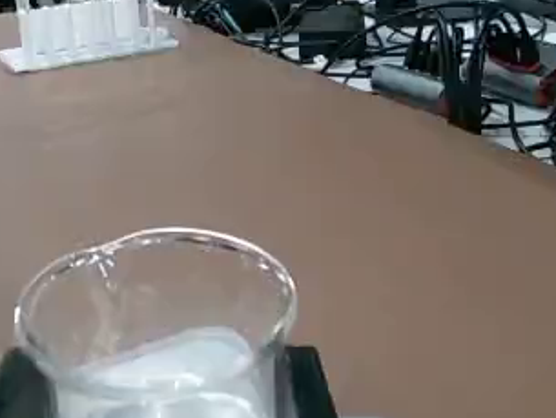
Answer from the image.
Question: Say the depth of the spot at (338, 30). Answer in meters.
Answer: 0.865 m or so.

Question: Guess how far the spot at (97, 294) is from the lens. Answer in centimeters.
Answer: About 16.9 cm.

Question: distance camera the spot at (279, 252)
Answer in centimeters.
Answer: Depth: 41.3 cm.

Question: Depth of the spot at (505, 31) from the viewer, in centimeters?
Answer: 69.9 cm.

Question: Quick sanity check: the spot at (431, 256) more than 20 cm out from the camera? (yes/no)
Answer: yes

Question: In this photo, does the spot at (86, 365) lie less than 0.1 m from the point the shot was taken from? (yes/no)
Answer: no

